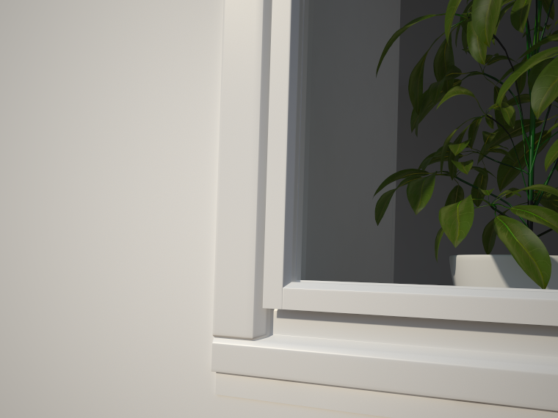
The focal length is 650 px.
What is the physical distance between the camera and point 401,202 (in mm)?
5660

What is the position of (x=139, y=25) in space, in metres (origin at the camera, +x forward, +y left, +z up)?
(0.65, 0.14, 0.18)

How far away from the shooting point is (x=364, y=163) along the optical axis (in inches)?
42.5

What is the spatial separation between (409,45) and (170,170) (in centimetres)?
444

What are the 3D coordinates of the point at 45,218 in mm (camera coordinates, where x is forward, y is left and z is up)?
(682, 248, -10)

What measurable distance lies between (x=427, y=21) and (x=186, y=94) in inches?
158

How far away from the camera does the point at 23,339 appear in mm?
681

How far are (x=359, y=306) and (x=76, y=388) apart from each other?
1.03 ft

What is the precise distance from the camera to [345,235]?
0.99m

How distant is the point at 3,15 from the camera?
2.42ft

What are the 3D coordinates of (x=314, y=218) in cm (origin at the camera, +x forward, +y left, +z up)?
(88, -5, -1)

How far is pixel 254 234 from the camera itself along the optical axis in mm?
567

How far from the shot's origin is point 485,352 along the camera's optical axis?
490 millimetres

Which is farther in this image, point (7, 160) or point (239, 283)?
point (7, 160)

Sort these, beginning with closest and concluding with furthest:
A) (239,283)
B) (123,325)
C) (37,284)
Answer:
(239,283)
(123,325)
(37,284)

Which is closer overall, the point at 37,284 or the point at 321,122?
the point at 37,284

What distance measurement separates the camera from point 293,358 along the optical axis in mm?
540

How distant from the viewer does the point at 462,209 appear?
56 centimetres

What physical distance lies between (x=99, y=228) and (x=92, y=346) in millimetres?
119

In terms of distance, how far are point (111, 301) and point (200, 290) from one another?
0.10m

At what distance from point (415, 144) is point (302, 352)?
5.29 metres

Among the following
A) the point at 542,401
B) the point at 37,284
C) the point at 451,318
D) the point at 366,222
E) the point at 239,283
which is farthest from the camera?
the point at 366,222

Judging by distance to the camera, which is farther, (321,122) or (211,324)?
(321,122)
